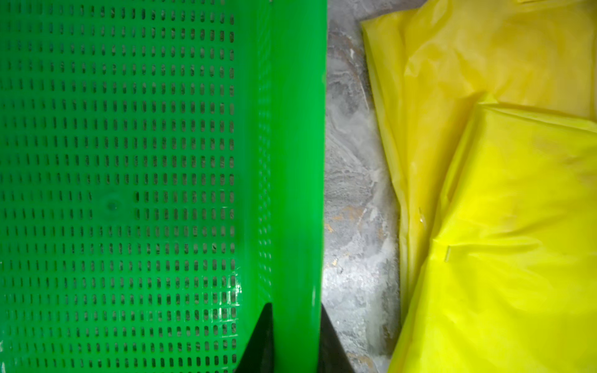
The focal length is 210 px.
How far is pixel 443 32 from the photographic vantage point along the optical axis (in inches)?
5.68

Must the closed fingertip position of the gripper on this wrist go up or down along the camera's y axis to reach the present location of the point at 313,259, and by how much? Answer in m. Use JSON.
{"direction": "up", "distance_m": 0.033}

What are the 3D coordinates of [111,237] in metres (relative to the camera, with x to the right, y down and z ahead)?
(-0.129, 0.031, 0.148)

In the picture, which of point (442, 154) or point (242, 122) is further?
point (442, 154)

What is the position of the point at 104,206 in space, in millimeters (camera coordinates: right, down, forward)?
(-133, 10, 148)

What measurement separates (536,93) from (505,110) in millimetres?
29

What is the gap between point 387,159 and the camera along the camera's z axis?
6.73 inches

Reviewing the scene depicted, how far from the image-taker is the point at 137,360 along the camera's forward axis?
0.502ft

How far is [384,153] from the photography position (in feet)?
0.568

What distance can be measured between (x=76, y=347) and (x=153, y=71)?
7.50 inches

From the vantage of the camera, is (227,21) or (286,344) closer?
(286,344)

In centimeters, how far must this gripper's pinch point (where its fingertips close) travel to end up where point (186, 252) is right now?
9.5

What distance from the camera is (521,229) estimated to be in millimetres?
158

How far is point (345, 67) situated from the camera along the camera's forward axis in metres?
0.165

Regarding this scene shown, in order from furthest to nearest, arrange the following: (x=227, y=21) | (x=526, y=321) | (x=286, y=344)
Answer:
(x=526, y=321), (x=227, y=21), (x=286, y=344)

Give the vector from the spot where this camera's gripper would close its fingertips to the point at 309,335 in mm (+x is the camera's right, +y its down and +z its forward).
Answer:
(5, -11, -34)

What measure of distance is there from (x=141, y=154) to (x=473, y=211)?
0.245 metres

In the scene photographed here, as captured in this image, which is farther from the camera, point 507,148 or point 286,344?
point 507,148

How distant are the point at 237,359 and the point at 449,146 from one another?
222mm

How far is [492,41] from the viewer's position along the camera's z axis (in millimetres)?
148

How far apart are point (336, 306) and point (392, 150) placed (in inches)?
5.19

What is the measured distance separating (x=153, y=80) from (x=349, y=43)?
0.144 meters

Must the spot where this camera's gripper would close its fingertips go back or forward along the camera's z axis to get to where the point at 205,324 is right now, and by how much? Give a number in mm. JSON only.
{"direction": "forward", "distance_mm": 56}

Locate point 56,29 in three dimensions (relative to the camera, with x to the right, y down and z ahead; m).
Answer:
(-0.149, -0.096, 0.132)

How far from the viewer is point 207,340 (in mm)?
152

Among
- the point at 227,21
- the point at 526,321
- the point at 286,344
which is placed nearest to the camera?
the point at 286,344

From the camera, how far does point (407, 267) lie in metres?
0.177
